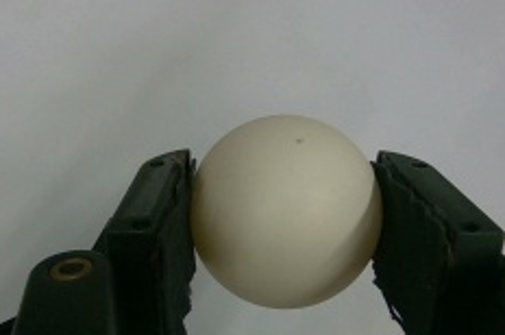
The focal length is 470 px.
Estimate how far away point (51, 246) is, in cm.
18.1
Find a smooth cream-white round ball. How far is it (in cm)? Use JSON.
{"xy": [286, 196], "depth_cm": 7.8}
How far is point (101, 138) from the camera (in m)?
0.196
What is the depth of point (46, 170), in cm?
19.0
